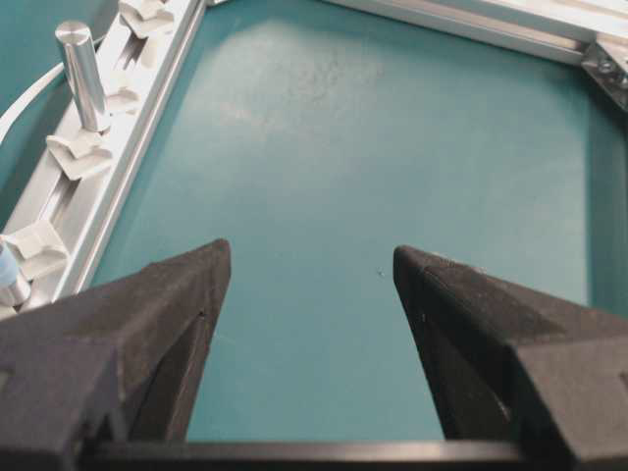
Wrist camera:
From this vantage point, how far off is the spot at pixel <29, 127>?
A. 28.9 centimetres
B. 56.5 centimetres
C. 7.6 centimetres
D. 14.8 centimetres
A. 28.9 centimetres
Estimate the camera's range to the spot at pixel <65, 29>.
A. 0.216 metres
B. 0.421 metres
A. 0.216 metres
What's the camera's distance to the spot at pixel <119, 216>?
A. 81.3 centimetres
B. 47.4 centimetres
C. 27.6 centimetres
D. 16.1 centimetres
C. 27.6 centimetres
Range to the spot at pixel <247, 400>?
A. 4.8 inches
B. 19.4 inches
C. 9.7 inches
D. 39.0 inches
C. 9.7 inches
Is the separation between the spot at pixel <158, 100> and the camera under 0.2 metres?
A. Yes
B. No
B. No
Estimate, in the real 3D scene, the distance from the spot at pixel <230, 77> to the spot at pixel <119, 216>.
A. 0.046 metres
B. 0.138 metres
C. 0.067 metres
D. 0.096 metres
D. 0.096 metres
